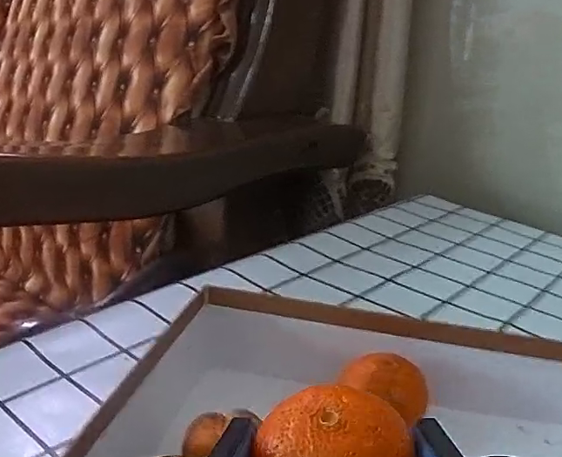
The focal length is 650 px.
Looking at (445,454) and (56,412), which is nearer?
(445,454)

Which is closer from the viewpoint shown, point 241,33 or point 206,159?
point 206,159

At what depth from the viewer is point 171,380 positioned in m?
0.274

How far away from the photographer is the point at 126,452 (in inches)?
8.96

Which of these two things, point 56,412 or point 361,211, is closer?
point 56,412

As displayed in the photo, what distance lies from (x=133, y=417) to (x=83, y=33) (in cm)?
62.0

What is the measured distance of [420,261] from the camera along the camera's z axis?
51.1 cm

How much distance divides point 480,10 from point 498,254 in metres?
0.284

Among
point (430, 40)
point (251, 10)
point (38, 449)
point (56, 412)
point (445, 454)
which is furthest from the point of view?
point (430, 40)

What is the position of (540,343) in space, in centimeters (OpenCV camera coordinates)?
(12.4, 5.4, 29.0)

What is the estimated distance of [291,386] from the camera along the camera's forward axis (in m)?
0.313

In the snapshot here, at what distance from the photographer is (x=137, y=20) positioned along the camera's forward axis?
68.0cm

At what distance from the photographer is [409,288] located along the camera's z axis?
458 millimetres

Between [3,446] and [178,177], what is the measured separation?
0.278 meters

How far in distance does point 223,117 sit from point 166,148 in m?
0.126

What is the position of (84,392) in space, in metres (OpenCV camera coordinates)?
(-0.099, 0.080, 0.309)

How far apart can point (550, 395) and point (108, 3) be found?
0.645 meters

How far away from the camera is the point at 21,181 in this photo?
1.266ft

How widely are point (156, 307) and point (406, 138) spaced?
0.433m

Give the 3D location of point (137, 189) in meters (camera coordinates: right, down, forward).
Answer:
(-0.105, -0.029, 0.469)

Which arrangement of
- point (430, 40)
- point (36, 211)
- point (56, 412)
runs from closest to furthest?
point (56, 412) < point (36, 211) < point (430, 40)

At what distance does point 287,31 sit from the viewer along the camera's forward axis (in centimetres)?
63.3

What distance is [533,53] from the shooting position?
2.048ft
